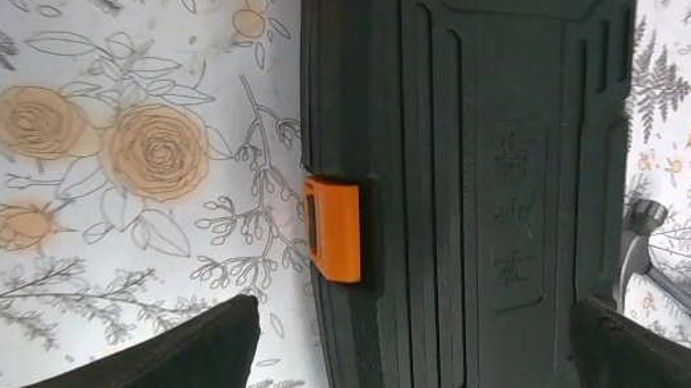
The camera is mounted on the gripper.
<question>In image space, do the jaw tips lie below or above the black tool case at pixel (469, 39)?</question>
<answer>Below.</answer>
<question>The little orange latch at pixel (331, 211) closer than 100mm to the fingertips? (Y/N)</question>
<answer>Y.</answer>
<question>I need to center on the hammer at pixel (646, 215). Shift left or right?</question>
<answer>Right.</answer>
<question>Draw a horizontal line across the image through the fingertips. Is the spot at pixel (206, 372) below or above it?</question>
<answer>Below.</answer>
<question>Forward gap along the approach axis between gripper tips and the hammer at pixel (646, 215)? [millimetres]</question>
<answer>Approx. 138mm.</answer>
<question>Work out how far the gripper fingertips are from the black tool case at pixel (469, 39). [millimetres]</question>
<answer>Approx. 100mm.</answer>
